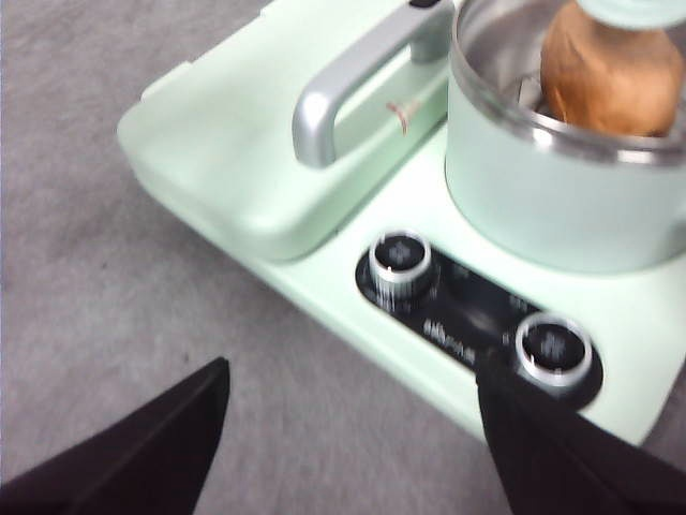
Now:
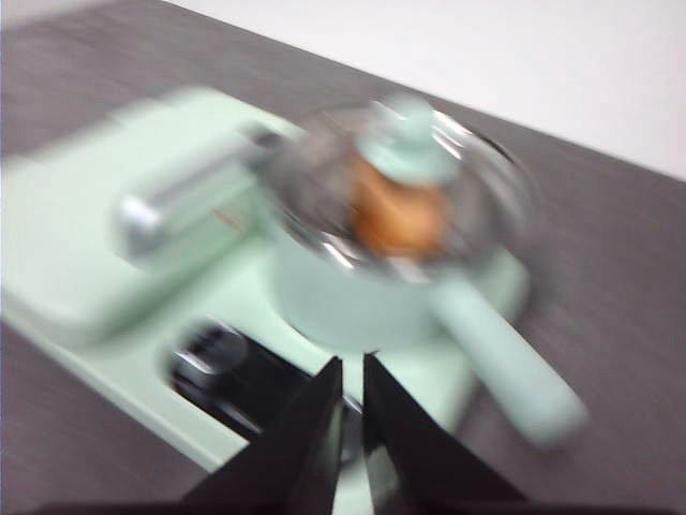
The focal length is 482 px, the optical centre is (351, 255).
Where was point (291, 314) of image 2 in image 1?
[475, 217]
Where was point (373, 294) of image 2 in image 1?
[597, 188]
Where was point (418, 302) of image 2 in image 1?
[657, 196]
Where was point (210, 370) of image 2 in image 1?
[397, 277]
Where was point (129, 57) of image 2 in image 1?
out of view
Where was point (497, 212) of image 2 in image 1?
out of view
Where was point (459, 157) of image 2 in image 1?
out of view
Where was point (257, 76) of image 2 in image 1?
out of view
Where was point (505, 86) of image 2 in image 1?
out of view
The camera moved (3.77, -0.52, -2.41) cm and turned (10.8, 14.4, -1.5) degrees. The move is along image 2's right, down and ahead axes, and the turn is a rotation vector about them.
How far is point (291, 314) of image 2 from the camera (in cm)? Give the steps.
In image 1: (475, 217)
Lens distortion: small
Corrected for the turn = (475, 217) rotated by (-10.8, -14.4, 1.5) degrees = (351, 310)
Parallax in x = 351 - 291 = 60 px
Pixels from centre = 351 - 351 = 0 px
Depth = (focal length × move right - pixels from centre × move ahead) / parallax = (482 × 3.77 - 0 × (-2.41)) / 60 = (1817.14 - 0) / 60 = 1817.14 / 60 = 30.3 cm
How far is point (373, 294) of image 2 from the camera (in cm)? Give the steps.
In image 1: (597, 188)
Lens distortion: small
Corrected for the turn = (597, 188) rotated by (-10.8, -14.4, 1.5) degrees = (458, 286)
Parallax in x = 458 - 373 = 85 px
Pixels from centre = 458 - 351 = 107 px
Depth = (focal length × move right - pixels from centre × move ahead) / parallax = (482 × 3.77 - 107 × (-2.41)) / 85 = (1817.14 - (-257.87)) / 85 = 2075.01 / 85 = 24.4 cm
